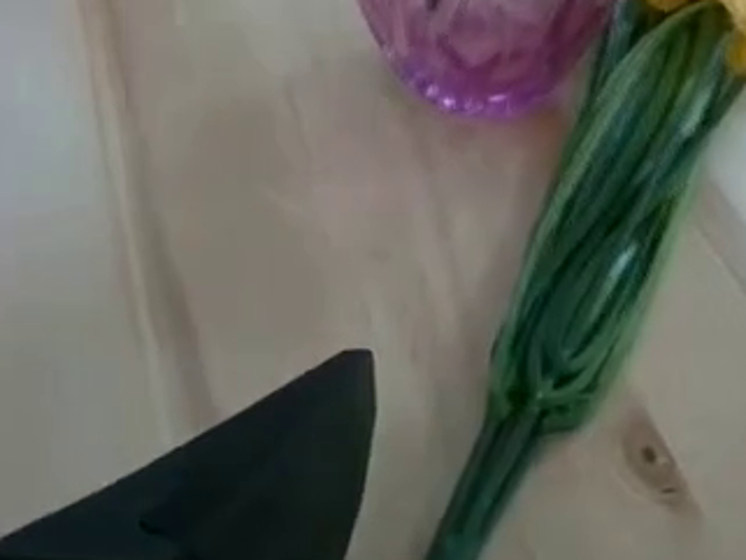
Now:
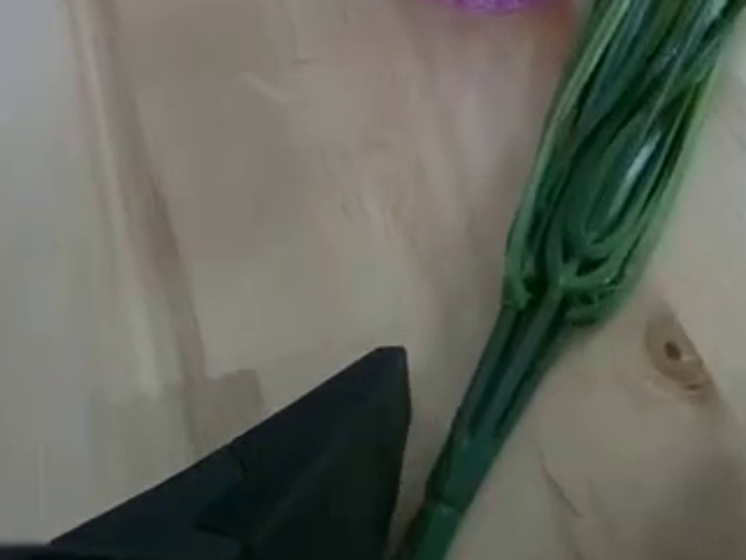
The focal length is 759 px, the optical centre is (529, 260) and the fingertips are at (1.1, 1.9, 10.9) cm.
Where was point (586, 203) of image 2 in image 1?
[565, 318]
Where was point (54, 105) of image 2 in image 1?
[86, 220]
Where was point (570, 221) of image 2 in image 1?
[549, 337]
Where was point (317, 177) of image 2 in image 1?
[327, 291]
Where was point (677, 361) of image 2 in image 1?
[653, 464]
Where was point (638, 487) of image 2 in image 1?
out of view
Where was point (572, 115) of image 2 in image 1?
[556, 228]
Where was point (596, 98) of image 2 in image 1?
[579, 213]
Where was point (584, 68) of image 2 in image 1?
[569, 181]
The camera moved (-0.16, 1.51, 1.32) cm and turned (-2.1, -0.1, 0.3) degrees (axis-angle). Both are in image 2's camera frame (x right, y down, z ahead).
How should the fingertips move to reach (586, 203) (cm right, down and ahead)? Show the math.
Match in image 1: (565, 318)
Lens distortion: small
Corrected for the turn = (565, 318) rotated by (2.1, 0.1, -0.3) degrees = (566, 290)
Disparity in y = 290 - 203 = 87 px
Pixels from centre = 290 - 260 = 30 px
Depth = (focal length * move down - pixels from centre * move ahead) / disparity = (759 * 1.51 - 30 * 1.32) / 87 = (1146.09 - 39.6) / 87 = 1106.49 / 87 = 12.7 cm
Right of the camera = (x - centre x) * depth / focal length = (586 - 529) * 12.7 / 759 = 1.0 cm
Down from the camera = (y - centre y) * depth / focal length = (203 - 260) * 12.7 / 759 = -1.0 cm
Offset = (right, down, depth) - fingertips = (1.0, -1.0, 12.7) - (1.1, 1.9, 10.9) = (-0.1, -2.9, 1.8) cm
Would the fingertips close on that exact spot? no
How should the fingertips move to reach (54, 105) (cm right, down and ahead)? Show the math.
Match in image 1: (86, 220)
Lens distortion: small
Corrected for the turn = (86, 220) rotated by (2.1, 0.1, -0.3) degrees = (86, 194)
Disparity in y = 194 - 105 = 89 px
Pixels from centre = 194 - 260 = -66 px
Depth = (focal length * move down - pixels from centre * move ahead) / disparity = (759 * 1.51 - (-66) * 1.32) / 89 = (1146.09 - (-87.12)) / 89 = 1233.21 / 89 = 13.9 cm
Right of the camera = (x - centre x) * depth / focal length = (54 - 529) * 13.9 / 759 = -8.7 cm
Down from the camera = (y - centre y) * depth / focal length = (105 - 260) * 13.9 / 759 = -2.8 cm
Offset = (right, down, depth) - fingertips = (-8.7, -2.8, 13.9) - (1.1, 1.9, 10.9) = (-9.8, -4.7, 3.0) cm
Would the fingertips close on that exact spot? no
